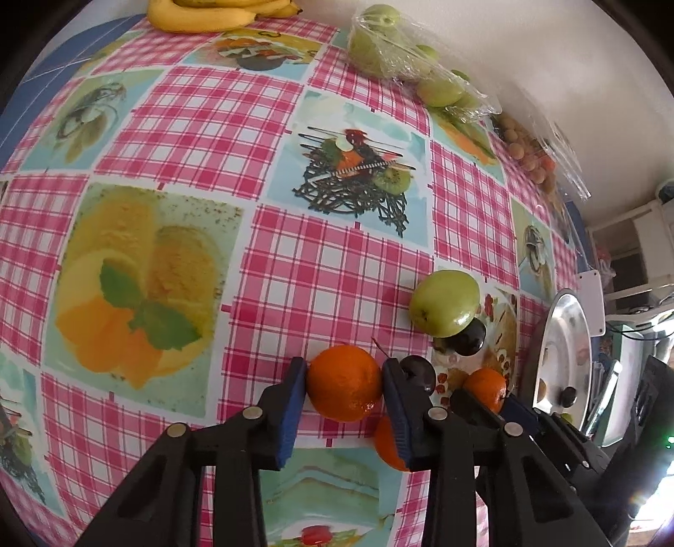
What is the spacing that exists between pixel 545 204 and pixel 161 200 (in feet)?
1.567

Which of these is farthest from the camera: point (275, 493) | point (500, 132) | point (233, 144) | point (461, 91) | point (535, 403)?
point (500, 132)

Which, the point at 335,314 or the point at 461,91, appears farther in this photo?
the point at 461,91

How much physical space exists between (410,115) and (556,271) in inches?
11.41

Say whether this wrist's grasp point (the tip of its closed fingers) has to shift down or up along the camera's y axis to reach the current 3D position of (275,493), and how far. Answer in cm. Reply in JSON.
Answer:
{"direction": "down", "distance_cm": 7.7}

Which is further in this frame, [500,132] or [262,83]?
[500,132]

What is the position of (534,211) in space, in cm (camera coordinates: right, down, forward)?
(26.5, -11.7, 27.0)

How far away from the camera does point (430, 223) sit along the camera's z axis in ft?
0.607

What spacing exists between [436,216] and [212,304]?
0.563ft

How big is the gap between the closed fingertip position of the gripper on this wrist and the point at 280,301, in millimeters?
45

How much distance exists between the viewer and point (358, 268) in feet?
0.506

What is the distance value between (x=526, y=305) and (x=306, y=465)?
0.836 feet

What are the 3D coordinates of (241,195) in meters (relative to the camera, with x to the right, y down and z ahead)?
(-0.058, -0.058, 0.134)

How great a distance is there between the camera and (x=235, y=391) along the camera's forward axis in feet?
0.384

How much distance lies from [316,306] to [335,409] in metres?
0.057

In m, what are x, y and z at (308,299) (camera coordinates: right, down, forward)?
(-0.018, 0.002, 0.140)

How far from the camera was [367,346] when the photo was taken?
0.488 feet

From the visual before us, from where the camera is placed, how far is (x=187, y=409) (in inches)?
4.14

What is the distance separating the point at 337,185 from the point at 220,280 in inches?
3.74

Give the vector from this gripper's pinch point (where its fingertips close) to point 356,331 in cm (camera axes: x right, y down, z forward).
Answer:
(0.9, -1.5, 1.7)

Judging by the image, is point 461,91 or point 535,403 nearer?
point 535,403

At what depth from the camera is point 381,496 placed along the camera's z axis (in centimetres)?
13.4

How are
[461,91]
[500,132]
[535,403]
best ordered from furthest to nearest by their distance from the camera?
[500,132] > [461,91] > [535,403]

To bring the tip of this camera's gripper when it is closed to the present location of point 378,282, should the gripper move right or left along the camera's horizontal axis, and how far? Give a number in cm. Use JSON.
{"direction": "right", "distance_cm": 2.3}

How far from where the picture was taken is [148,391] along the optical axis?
98 millimetres

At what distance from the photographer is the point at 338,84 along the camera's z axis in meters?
0.176

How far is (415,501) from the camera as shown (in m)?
0.141
